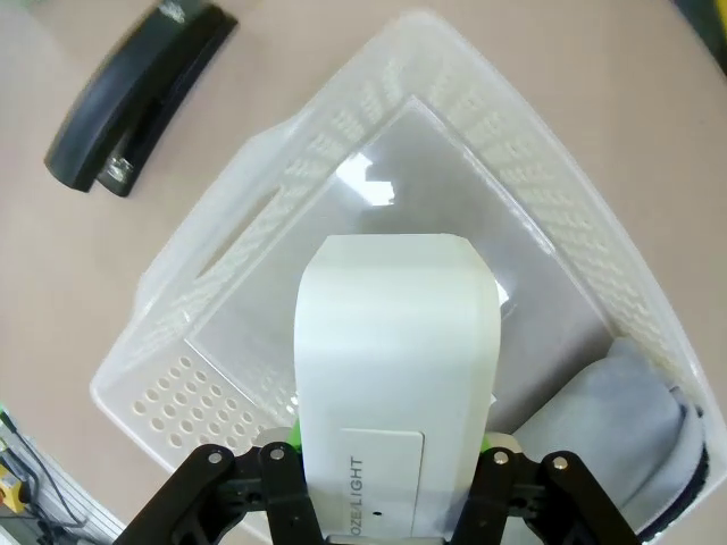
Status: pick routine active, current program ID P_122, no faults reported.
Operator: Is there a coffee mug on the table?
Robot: No, there is no coffee mug in view.
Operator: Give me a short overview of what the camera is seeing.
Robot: The camera looks down at a light tan surface with a whitish, perforated plastic basket on it. Black gripper arms are at a white rounded device in front of the basket, and a folded grey cloth-like item sits in the basket's corner. A black stapler lies at the upper left, and some cables are visible at the lower left.
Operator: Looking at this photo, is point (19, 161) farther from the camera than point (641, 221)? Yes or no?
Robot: yes
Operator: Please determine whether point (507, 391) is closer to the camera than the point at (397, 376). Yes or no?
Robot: no
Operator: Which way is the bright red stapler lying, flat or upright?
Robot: The stapler is black, not bright red, and it is lying on its side.
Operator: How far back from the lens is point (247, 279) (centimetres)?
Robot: Maybe 23.0 cm.
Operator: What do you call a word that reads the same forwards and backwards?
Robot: It is called a palindrome.
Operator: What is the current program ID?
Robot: P_122
